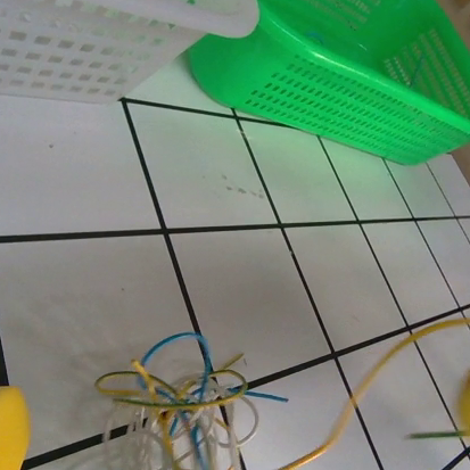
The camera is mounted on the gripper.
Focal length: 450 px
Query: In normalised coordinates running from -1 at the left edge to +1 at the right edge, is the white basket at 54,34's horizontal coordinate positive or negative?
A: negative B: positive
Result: A
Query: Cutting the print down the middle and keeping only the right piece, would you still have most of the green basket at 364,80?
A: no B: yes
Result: B
